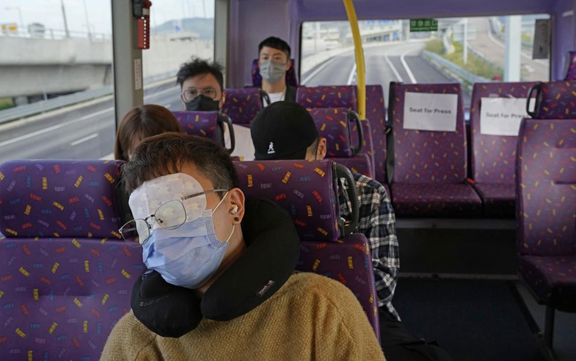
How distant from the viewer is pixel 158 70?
4887mm

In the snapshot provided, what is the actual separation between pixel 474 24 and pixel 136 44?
376 centimetres

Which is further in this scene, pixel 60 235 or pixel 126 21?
pixel 126 21

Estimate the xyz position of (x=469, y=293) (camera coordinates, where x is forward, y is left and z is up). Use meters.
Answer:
(4.29, -1.29, -0.80)

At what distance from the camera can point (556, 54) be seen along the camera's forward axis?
618 centimetres

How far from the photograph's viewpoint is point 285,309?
1448 millimetres

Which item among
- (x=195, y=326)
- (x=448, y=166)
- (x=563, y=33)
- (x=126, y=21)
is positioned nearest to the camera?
(x=195, y=326)

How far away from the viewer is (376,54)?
6.61 m

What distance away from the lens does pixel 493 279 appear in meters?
4.54

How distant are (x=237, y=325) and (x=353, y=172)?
3.85ft

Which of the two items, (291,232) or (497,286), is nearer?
(291,232)

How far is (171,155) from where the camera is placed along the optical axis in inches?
58.4

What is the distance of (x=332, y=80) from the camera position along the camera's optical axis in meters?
6.80

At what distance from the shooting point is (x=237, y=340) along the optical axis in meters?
1.45

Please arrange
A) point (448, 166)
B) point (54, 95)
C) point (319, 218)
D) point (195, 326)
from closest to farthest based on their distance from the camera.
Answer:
point (195, 326) < point (319, 218) < point (54, 95) < point (448, 166)

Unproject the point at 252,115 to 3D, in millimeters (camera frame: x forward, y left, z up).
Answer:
(4473, 262, 483)

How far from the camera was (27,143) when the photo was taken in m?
3.05

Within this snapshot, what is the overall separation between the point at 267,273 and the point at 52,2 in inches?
95.9

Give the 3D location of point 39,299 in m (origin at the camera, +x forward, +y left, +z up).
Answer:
(1.91, 0.78, -0.38)

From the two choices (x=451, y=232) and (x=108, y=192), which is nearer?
(x=108, y=192)

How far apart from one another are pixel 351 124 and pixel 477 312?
1.56 m

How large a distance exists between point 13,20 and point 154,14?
1.85m

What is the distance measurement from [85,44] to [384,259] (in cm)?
239
